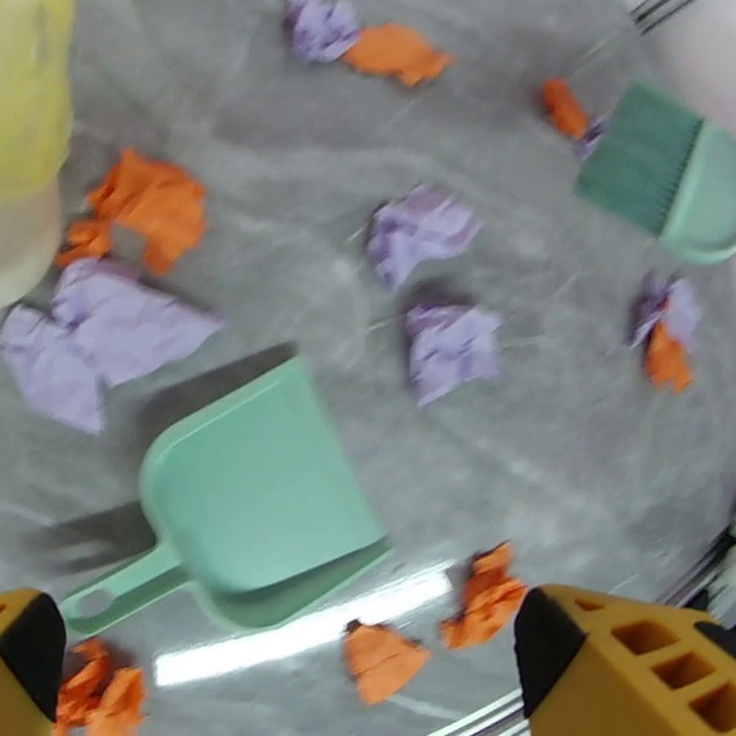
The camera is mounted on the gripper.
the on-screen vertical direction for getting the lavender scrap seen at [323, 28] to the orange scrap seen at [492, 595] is down
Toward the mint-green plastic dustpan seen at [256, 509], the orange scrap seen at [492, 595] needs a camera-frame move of 168 millimetres left, 78 millimetres up and 16 millimetres back.
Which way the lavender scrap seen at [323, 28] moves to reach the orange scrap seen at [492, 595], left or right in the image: right.
